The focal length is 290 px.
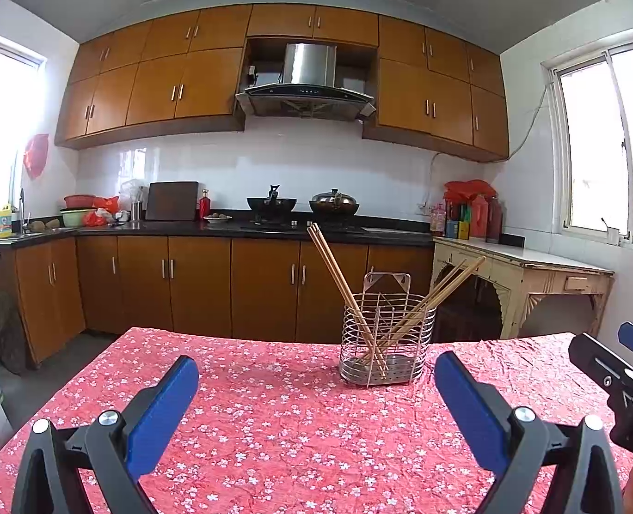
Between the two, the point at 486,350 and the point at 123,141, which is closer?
the point at 486,350

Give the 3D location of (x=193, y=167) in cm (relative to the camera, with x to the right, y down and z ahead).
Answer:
(-91.1, -67.8, 191.8)

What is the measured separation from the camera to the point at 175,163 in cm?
190.0

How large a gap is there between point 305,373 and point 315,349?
0.291 feet

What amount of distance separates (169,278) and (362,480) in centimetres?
153.3

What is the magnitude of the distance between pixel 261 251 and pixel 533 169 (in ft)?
6.179

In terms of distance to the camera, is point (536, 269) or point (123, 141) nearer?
point (536, 269)

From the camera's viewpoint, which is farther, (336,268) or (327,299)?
(327,299)

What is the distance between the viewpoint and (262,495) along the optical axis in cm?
19.6

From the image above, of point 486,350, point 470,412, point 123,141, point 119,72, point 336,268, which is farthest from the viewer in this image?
point 123,141

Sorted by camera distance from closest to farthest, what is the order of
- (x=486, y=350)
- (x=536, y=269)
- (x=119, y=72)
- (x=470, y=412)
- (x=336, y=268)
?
(x=470, y=412) → (x=336, y=268) → (x=486, y=350) → (x=536, y=269) → (x=119, y=72)

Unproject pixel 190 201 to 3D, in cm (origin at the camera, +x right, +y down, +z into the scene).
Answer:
(-90.4, -40.8, 188.9)

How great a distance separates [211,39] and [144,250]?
1.476 metres

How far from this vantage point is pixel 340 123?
1960 mm

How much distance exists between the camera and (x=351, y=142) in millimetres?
1990

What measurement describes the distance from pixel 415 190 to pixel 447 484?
6.957ft

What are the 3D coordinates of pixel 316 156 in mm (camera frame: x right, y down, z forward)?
(3, -728, 1984)

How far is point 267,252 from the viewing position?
1.502 m

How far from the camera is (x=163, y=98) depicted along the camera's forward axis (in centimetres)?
147.7

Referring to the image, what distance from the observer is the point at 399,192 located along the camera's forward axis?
6.802 feet

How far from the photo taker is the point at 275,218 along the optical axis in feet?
5.637

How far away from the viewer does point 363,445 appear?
0.277m

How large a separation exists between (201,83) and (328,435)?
6.396 ft
